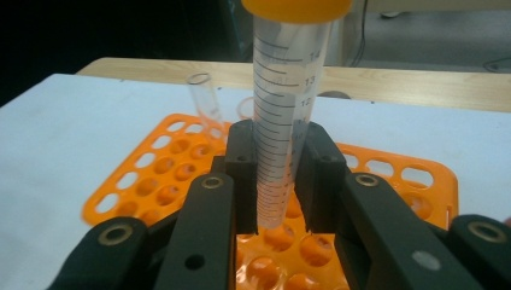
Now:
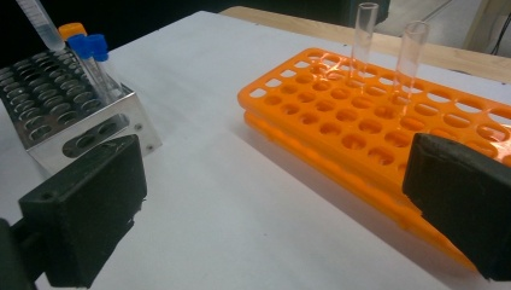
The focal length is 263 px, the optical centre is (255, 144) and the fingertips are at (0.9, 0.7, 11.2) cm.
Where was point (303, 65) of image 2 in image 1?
[162, 143]
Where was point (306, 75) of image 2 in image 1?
[168, 158]
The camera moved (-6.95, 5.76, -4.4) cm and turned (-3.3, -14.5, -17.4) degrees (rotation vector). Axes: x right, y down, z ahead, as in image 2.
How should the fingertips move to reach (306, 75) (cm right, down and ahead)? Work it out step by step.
In image 1: (168, 158)
Lens distortion: small
With the camera's turn undone = (168, 158) rotated by (3.3, 14.5, 17.4) degrees = (239, 127)
Disparity in x = 239 − 306 = -67 px
Pixels from centre = 239 − 255 = -16 px
Depth = (focal length × move right − pixels from centre × move ahead) ÷ disparity = (263 × (-6.95) − (-16) × (-4.4)) ÷ (-67) = (-1827.85 − 70.4) ÷ (-67) = -1898.25 ÷ (-67) = 28.3 cm
Right of the camera = (x − centre x) × depth ÷ focal length = (306 − 255) × 28.3 ÷ 263 = 5.5 cm
Down from the camera = (y − centre y) × depth ÷ focal length = (75 − 144) × 28.3 ÷ 263 = -7.4 cm
From the fingertips = (right, down, depth) − fingertips = (5.5, -7.4, 28.3) − (0.9, 0.7, 11.2) = (4.6, -8.1, 17.1) cm
Is that point where the fingertips would close? no
